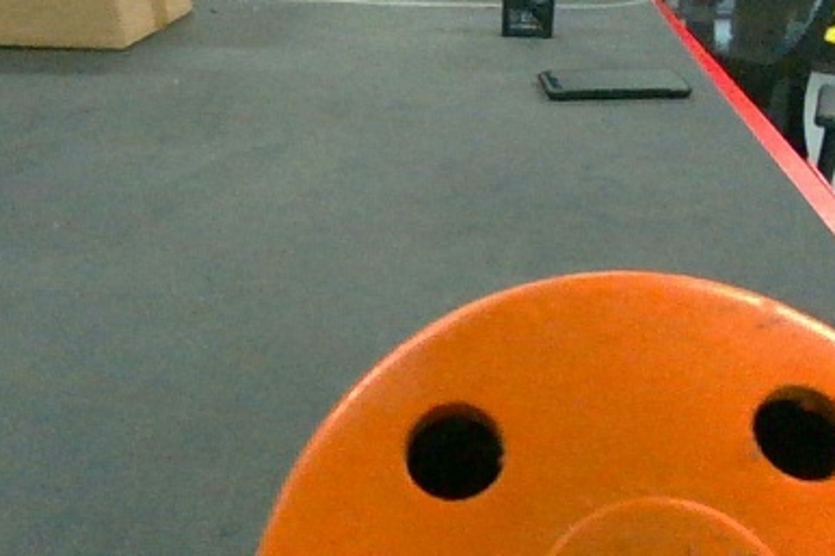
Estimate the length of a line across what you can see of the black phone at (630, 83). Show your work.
True span: about 17.1 cm
Opposite edges: (541, 85), (686, 82)
Apparent span = sqrt((686 - 541)^2 + (85 - 82)^2) = 145 px
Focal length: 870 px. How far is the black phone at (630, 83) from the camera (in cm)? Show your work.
Depth = focal length * true span / apparent span = 870 * 17.1 / 145 = 102.6 cm
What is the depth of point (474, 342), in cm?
8.8
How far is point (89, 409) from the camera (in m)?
0.475
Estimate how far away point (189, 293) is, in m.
0.591
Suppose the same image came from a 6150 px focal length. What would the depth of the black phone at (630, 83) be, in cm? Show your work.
Depth = focal length * true span / apparent span = 6150 * 17.1 / 145 = 725.3 cm
